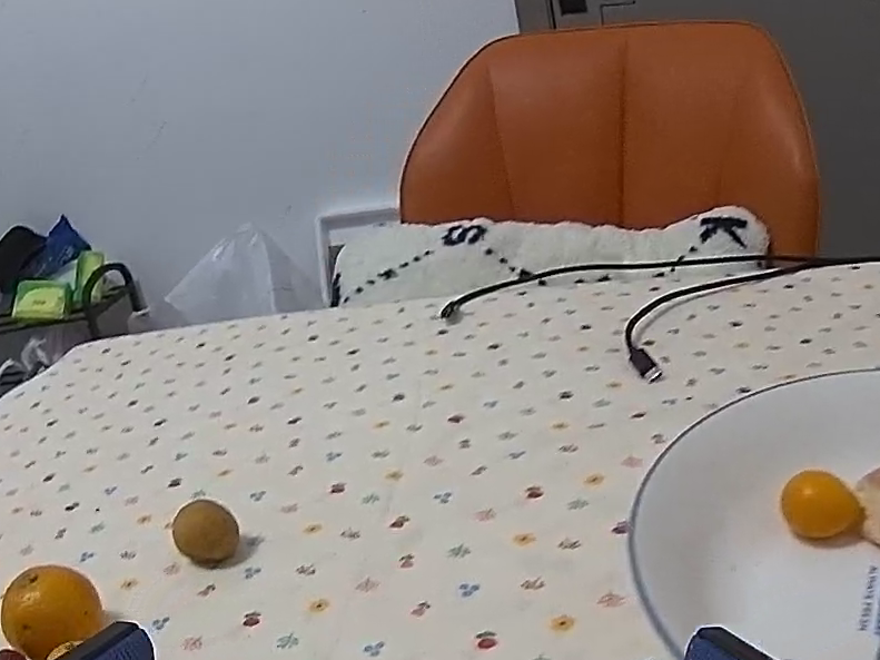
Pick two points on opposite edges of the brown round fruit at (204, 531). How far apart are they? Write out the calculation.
Actual size ≈ 2.9 cm
Opposite edges: (177, 513), (235, 552)
Size in the image = √((235 - 177)² + (552 - 513)²) = 70 px
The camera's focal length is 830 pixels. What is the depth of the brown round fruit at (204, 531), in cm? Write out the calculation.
Depth = focal length × actual size / size in the image = 830 × 2.9 / 70 = 34.4 cm
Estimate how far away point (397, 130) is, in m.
1.699
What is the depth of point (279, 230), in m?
1.849
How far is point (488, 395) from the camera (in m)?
0.428
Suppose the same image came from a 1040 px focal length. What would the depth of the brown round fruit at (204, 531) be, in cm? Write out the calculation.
Depth = focal length × actual size / size in the image = 1040 × 2.9 / 70 = 43.1 cm
